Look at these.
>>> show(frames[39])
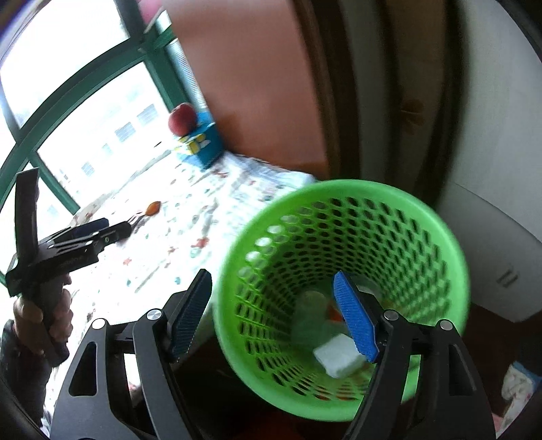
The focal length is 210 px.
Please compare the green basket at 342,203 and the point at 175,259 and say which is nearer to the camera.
the green basket at 342,203
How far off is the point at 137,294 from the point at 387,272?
44.9 centimeters
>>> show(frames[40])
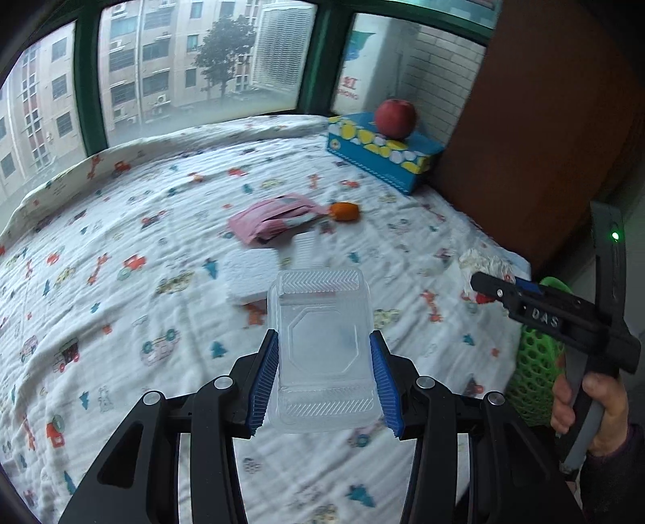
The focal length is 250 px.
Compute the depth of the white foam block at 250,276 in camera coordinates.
24.5 centimeters
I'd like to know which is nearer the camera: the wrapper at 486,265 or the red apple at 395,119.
the wrapper
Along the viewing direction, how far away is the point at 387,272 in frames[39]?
30.9 centimeters
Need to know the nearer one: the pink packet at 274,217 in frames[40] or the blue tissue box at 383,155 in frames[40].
the pink packet
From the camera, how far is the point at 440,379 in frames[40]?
22.6 centimeters
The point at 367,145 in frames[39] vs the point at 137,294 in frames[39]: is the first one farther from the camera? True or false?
true
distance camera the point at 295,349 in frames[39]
30.9 centimeters
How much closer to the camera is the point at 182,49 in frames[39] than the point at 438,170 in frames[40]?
14.1 centimeters
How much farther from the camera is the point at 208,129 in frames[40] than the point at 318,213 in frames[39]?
16.4 centimeters
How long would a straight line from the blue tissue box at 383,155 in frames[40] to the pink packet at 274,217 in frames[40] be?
25.7 centimeters
